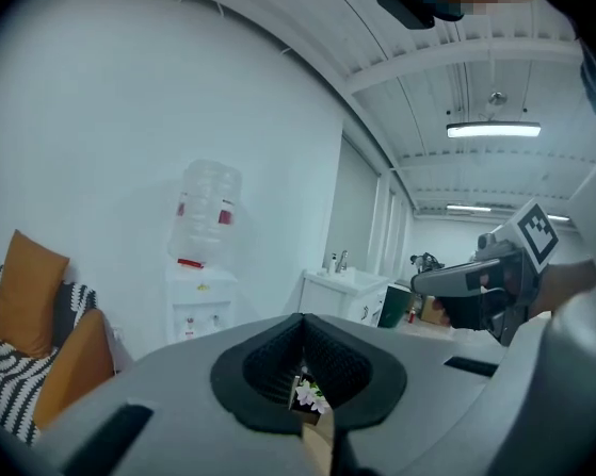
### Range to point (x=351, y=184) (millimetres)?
Roughly 2098 mm.

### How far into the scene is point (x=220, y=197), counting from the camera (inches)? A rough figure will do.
Roughly 24 in.

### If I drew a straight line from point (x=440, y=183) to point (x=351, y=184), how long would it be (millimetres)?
Roughly 2894 mm.

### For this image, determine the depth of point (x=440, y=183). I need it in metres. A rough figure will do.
Roughly 2.98 m.

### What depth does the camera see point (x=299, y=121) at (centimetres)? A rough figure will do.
Roughly 117 cm.

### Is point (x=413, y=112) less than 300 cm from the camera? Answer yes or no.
Yes.

